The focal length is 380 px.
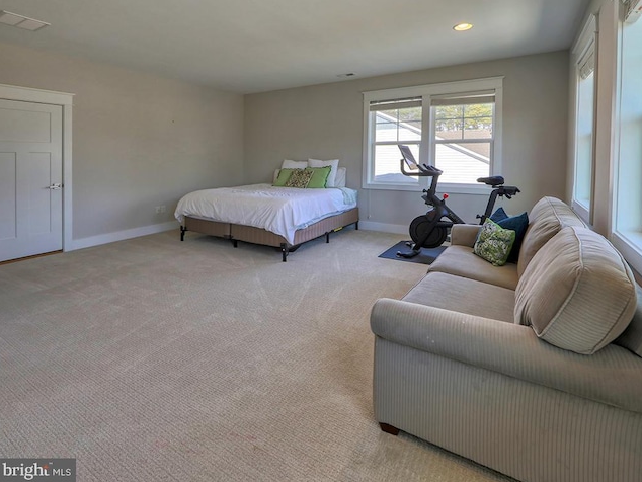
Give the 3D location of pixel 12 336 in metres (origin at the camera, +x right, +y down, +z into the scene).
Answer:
(-2.02, 0.63, 2.48)

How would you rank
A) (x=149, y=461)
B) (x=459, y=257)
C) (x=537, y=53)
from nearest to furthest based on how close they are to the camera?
1. (x=149, y=461)
2. (x=459, y=257)
3. (x=537, y=53)

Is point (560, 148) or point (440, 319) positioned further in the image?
point (560, 148)

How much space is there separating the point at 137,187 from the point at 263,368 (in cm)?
452

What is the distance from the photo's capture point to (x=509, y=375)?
4.21 feet

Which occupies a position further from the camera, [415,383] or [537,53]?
[537,53]

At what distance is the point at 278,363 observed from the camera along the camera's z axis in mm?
2189

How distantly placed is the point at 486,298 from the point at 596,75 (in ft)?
6.85

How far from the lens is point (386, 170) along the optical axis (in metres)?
6.03

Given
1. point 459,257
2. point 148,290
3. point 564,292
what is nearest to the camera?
point 564,292

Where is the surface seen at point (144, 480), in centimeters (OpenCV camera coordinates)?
(-65, 88, 138)

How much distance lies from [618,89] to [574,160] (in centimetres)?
200

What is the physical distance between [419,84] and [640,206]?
12.7 feet

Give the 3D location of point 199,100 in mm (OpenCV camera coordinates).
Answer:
(-2046, -2370, 6391)

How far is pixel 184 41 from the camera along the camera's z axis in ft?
13.3

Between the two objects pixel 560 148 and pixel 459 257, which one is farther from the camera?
pixel 560 148

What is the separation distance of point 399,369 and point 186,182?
5717 millimetres

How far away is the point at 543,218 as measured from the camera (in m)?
2.58

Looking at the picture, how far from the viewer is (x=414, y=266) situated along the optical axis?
4.20 m

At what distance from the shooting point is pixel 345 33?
3.88 meters

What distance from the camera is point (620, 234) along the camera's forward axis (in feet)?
7.16

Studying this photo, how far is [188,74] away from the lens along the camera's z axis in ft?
18.3

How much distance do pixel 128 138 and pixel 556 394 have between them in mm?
5796
